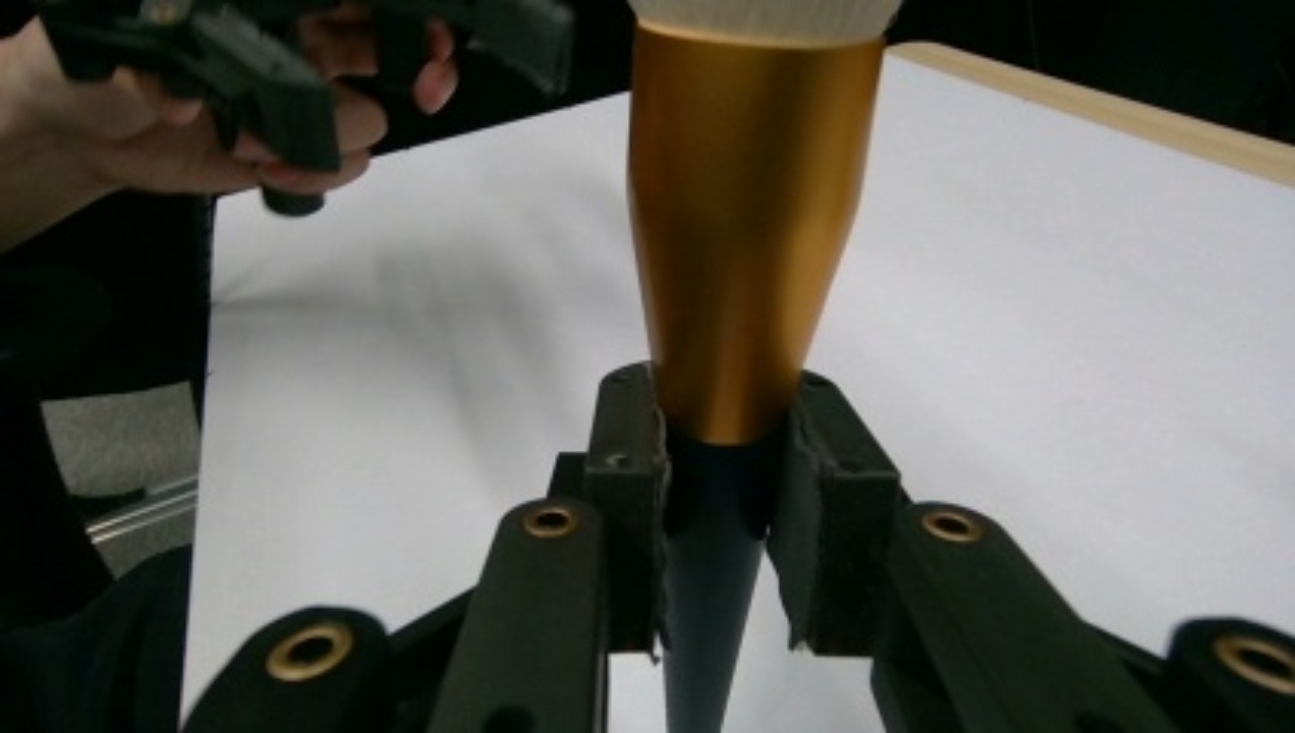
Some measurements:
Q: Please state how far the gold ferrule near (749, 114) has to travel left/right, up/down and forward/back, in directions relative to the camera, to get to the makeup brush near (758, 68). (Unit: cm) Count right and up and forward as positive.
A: 0.0, 0.3, -0.2
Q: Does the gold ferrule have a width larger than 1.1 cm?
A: yes
